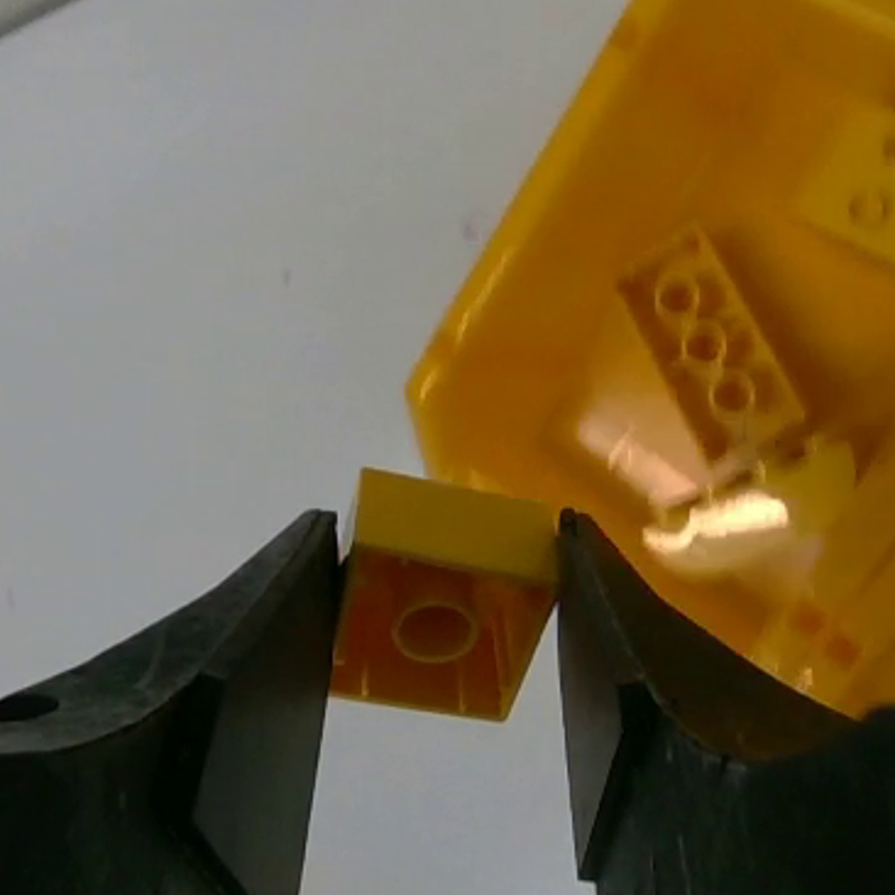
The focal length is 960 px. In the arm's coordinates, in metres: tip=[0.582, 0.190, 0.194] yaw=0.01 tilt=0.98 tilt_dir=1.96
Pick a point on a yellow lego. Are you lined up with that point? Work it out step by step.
Yellow lego: at (448, 590)
Spot straight below the gripper: (446, 536)
Error right in the image: about 0.003 m
Error up in the image: about -0.007 m
Image right, in the arm's axes = (cos(yaw), sin(yaw)) = (cos(0.01), sin(0.01)) = (1.000, 0.010)
Image up, in the arm's axes = (-sin(yaw), cos(yaw)) = (-0.010, 1.000)
Move = error right * image right + error up * image up = 0.003 * (1.000, 0.010) + (-0.007) * (-0.010, 1.000) = (0.003, -0.007) m
Target = tip + move = (0.582, 0.190) + (0.003, -0.007) = (0.585, 0.183) m
Distance to move = sqrt(0.003^2 + (-0.007)^2) = 0.008 m
Lined up (within 0.02 m)? 0.008 < 0.02, so yes
